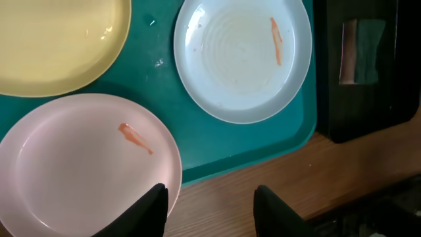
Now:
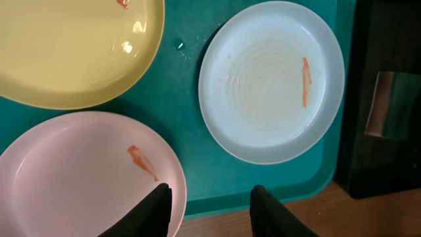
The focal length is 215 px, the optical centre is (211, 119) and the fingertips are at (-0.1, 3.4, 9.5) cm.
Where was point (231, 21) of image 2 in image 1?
out of view
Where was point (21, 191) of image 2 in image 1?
[25, 176]
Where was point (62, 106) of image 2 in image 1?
[47, 93]
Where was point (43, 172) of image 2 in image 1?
[43, 157]
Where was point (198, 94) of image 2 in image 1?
[176, 66]
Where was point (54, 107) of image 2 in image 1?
[40, 95]
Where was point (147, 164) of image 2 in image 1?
[139, 139]
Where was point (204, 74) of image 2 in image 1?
[178, 46]
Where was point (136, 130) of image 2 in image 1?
[124, 108]
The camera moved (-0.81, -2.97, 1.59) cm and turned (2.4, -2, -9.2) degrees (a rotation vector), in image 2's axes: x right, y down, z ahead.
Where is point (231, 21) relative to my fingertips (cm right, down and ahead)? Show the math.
Match in image 1: out of view, so can't triangulate
Depth by eye ≈ 22.2 cm
Right of the camera = (x - centre x) * depth / focal length = (231 - 211) * 22.2 / 215 = 2.1 cm
Down from the camera = (y - centre y) * depth / focal length = (21 - 119) * 22.2 / 215 = -10.1 cm
Offset = (right, down, depth) - fingertips = (2.1, -10.1, 22.2) - (-0.1, 3.4, 9.5) = (2.2, -13.5, 12.7) cm
Between the fingers? no
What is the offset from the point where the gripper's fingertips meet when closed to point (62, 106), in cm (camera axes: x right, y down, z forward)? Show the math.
Match in image 1: (47, 93)
Lens distortion: small
Without the rotation = (47, 93) rotated by (-2.4, 2, 9.2) degrees = (65, 78)
Parallax in y = 78 - 106 = -28 px
Pixels from centre = 78 - 119 = -41 px
Depth = (focal length * move down - pixels from centre * move ahead) / parallax = (215 * (-2.97) - (-41) * 1.59) / (-28) = (-638.55 - (-65.19)) / (-28) = -573.36 / (-28) = 20.5 cm
Right of the camera ≈ -14.5 cm
Down from the camera ≈ -1.2 cm
Offset = (right, down, depth) - fingertips = (-14.5, -1.2, 20.5) - (-0.1, 3.4, 9.5) = (-14.4, -4.6, 11.0) cm
Between the fingers? no
